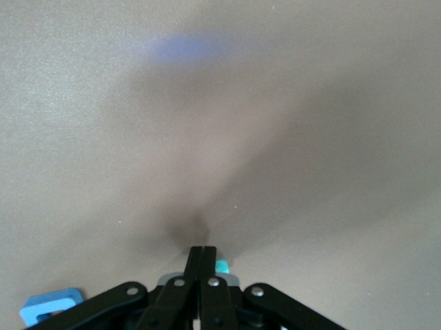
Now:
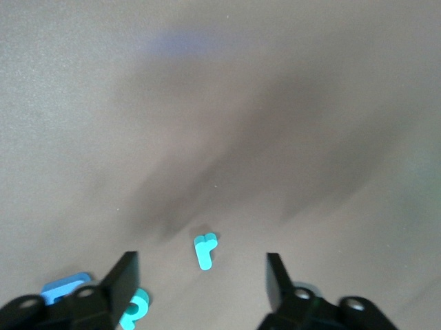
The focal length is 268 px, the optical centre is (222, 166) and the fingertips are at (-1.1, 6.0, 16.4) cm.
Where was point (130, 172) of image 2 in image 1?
[138, 181]
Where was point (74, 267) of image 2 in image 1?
[64, 282]
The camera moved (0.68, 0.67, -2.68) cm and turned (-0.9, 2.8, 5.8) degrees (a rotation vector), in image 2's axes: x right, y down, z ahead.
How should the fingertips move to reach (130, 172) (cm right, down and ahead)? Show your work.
In image 1: (138, 181)
Lens distortion: small
With the camera's turn undone = (138, 181) rotated by (0.9, -2.8, -5.8) degrees = (125, 186)
Parallax in y = 186 − 172 = 14 px
Pixels from centre = 186 − 166 = 20 px
Depth = (focal length × move down − pixels from centre × move ahead) ÷ parallax = (268 × 0.67 − 20 × (-2.68)) ÷ 14 = (179.56 − (-53.6)) ÷ 14 = 233.16 ÷ 14 = 16.7 cm
Right of the camera = (x − centre x) × depth ÷ focal length = (130 − 222) × 16.7 ÷ 268 = -5.7 cm
Down from the camera = (y − centre y) × depth ÷ focal length = (172 − 166) × 16.7 ÷ 268 = 0.4 cm
From the fingertips = (right, down, depth) − fingertips = (-5.7, 0.4, 16.7) − (-1.1, 6.0, 16.4) = (-4.6, -5.6, 0.3) cm
If I closed now, would that point be between the fingertips? no
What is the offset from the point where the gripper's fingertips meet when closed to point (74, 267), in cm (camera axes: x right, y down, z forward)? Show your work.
In image 1: (64, 282)
Lens distortion: small
With the camera's turn undone = (64, 282) rotated by (0.9, -2.8, -5.8) degrees = (60, 297)
Parallax in y = 297 − 267 = 30 px
Pixels from centre = 297 − 166 = 131 px
Depth = (focal length × move down − pixels from centre × move ahead) ÷ parallax = (268 × 0.67 − 131 × (-2.68)) ÷ 30 = (179.56 − (-351.08)) ÷ 30 = 530.64 ÷ 30 = 17.7 cm
Right of the camera ≈ -9.9 cm
Down from the camera ≈ 6.8 cm
From the fingertips = (right, down, depth) − fingertips = (-9.9, 6.8, 17.7) − (-1.1, 6.0, 16.4) = (-8.8, 0.8, 1.3) cm
If I closed now, would that point be between the fingertips? no
